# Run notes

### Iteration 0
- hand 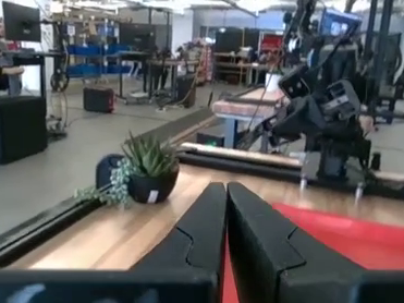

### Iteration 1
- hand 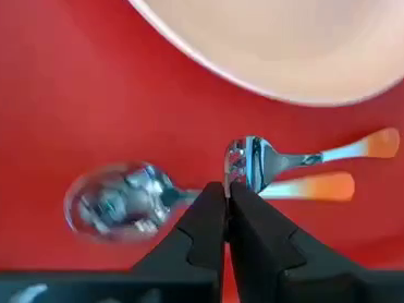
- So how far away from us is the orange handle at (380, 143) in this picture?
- approx. 0.23 m
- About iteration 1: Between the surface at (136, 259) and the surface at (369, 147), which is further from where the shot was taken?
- the surface at (369, 147)
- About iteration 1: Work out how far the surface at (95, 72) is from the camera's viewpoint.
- approx. 0.16 m
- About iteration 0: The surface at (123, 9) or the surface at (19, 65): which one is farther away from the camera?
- the surface at (123, 9)
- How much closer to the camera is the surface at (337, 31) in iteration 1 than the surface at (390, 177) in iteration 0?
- 0.53 m
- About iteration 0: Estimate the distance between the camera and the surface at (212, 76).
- approx. 5.48 m
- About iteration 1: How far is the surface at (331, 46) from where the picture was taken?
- approx. 0.20 m
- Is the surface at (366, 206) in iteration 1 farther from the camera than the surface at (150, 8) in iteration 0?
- no
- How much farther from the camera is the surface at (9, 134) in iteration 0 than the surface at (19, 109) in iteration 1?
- 3.21 m
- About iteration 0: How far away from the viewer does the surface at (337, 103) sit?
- approx. 0.56 m
